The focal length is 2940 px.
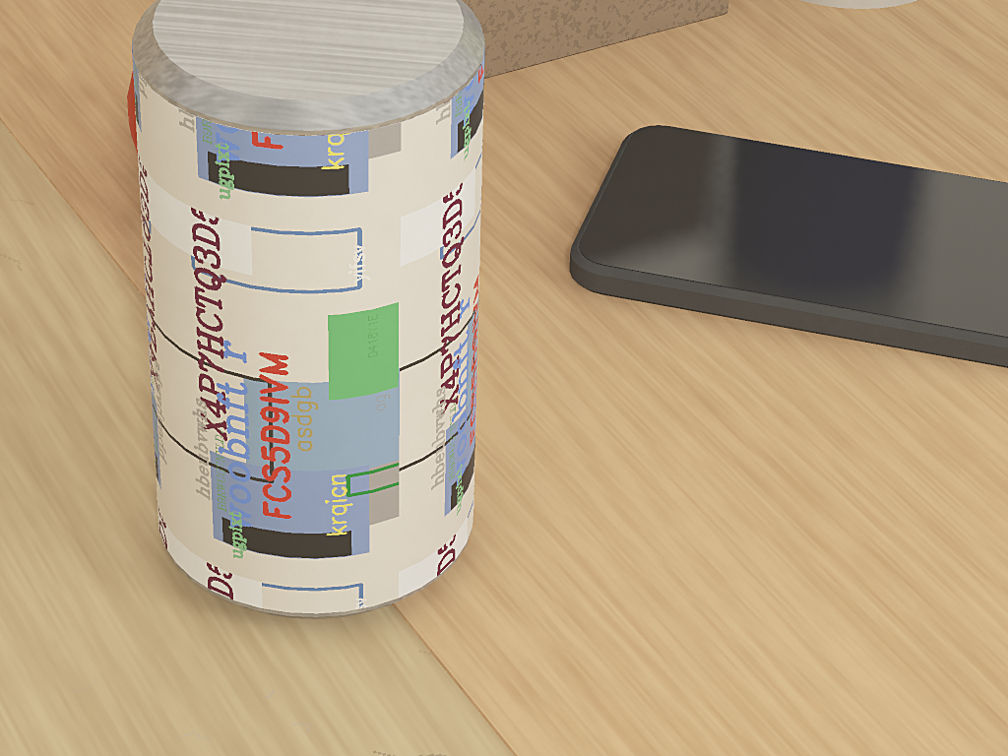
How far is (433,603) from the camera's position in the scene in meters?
0.60

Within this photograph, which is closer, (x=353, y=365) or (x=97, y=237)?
(x=353, y=365)

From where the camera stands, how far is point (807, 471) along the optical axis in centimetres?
64.2

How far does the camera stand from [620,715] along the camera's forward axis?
577mm

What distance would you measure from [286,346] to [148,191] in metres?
0.04

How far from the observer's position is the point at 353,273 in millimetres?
545

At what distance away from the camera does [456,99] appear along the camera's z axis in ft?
1.77

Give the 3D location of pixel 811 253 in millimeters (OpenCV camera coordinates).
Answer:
(73, -29, 696)

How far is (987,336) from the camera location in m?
0.67

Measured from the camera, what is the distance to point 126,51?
782mm

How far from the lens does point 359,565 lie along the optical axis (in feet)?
1.92

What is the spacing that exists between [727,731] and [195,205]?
14.6cm

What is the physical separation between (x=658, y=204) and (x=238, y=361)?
0.596 ft

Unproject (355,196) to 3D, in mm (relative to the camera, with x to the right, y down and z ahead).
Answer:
(-27, -33, 535)

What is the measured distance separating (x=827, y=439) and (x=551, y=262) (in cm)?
9.1

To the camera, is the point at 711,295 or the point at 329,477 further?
the point at 711,295

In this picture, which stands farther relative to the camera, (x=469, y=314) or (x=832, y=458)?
(x=832, y=458)

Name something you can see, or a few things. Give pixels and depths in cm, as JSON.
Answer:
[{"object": "can", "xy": [312, 292], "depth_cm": 54.5}]
